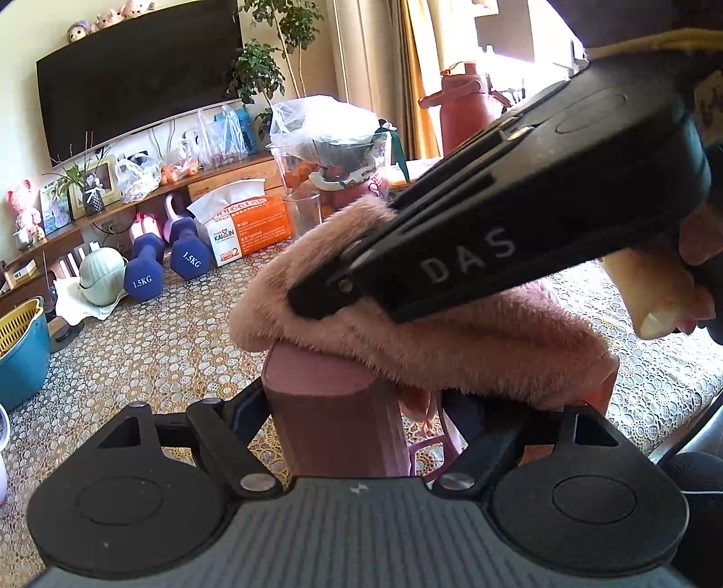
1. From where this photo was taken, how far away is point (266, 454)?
211mm.
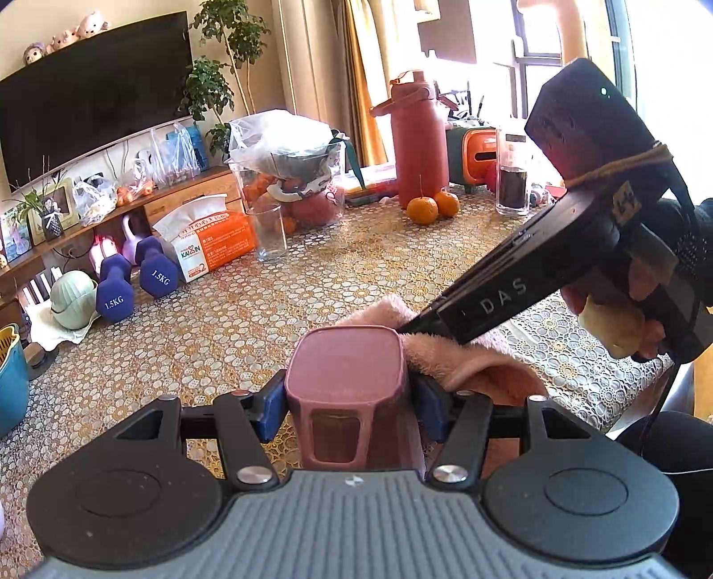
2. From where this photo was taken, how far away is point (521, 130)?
461mm.
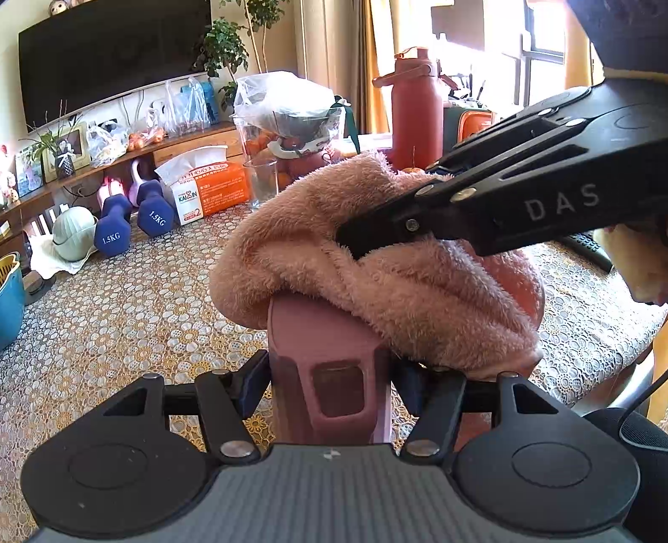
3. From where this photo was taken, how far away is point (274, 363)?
118mm.
